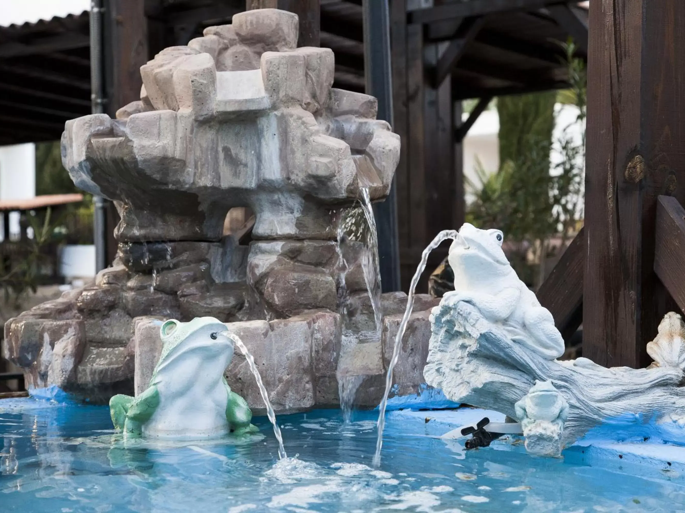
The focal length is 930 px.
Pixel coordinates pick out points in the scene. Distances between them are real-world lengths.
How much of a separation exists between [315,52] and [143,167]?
1048 mm

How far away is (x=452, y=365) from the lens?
10.5 feet

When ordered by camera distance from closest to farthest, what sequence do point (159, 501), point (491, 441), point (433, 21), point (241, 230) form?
point (159, 501) → point (491, 441) → point (241, 230) → point (433, 21)

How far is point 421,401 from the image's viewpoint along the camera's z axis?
169 inches

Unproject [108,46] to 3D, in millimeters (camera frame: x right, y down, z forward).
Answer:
(-1944, -1751, 7727)

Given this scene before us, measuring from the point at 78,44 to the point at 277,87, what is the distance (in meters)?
5.43

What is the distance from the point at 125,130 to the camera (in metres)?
4.57

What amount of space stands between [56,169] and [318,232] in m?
23.6

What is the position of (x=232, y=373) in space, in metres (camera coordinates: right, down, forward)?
(-0.49, 0.53, 4.16)

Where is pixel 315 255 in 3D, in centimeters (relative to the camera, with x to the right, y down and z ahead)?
(-14, 0, 476)

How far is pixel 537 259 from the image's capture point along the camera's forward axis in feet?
33.8

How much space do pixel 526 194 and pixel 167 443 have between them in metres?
6.90

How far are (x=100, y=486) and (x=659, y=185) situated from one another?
240 cm

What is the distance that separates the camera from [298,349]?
13.7 feet

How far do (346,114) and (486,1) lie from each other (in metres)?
3.44

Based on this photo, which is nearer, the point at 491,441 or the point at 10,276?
the point at 491,441

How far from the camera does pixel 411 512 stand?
2654 millimetres

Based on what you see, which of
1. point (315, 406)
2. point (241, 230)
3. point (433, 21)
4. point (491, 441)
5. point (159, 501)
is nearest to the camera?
point (159, 501)

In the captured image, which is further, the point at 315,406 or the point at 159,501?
the point at 315,406

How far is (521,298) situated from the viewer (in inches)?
129

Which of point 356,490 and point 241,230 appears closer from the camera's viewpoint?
point 356,490

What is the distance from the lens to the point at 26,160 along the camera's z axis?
104 feet

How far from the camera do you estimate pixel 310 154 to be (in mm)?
4428
